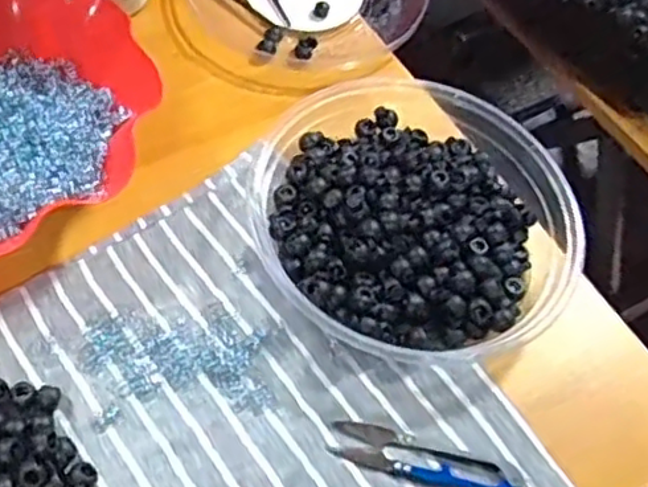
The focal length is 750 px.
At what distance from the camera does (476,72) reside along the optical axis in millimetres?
1329

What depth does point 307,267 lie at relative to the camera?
464 mm

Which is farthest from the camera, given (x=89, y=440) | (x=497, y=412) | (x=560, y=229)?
(x=560, y=229)

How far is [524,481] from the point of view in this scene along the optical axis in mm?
443

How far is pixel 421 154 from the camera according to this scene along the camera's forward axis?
0.51 meters

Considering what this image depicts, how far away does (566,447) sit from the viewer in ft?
1.54

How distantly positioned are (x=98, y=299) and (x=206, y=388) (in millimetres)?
87

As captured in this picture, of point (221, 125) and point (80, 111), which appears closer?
point (80, 111)

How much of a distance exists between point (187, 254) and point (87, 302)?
2.75 inches

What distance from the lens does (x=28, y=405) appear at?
0.41 meters

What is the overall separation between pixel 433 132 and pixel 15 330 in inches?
12.38

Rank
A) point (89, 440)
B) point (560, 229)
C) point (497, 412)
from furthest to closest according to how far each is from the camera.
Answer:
point (560, 229), point (497, 412), point (89, 440)

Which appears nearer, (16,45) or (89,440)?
(89,440)

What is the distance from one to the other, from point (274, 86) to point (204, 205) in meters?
0.12

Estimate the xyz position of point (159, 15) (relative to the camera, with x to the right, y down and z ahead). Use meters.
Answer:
(-0.134, -0.186, 0.591)

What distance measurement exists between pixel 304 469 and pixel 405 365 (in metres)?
0.09

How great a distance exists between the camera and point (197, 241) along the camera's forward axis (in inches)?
19.22

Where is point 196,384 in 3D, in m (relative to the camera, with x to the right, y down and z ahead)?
(-0.076, 0.082, 0.440)

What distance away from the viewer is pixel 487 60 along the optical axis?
1299 millimetres

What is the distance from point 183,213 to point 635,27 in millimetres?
364

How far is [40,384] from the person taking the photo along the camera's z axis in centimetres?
42.4

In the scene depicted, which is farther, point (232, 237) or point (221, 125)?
point (221, 125)

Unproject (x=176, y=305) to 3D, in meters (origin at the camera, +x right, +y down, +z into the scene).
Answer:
(-0.092, 0.038, 0.462)
